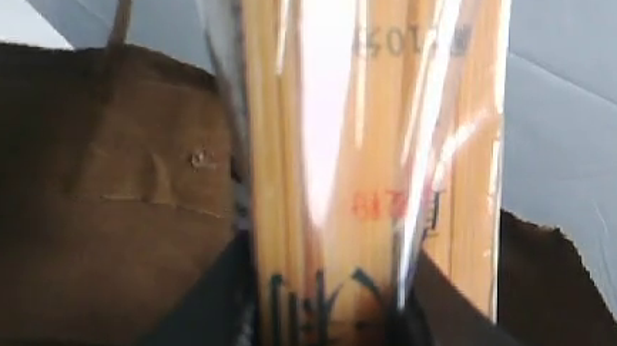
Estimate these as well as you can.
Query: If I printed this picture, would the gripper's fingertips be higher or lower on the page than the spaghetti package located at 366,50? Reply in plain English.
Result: In the picture, the gripper's fingertips appear lower than the spaghetti package located at 366,50.
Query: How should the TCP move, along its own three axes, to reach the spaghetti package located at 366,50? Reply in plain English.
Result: Shift 0.6 centimeters to the right, 4.9 centimeters up and 0.7 centimeters back.
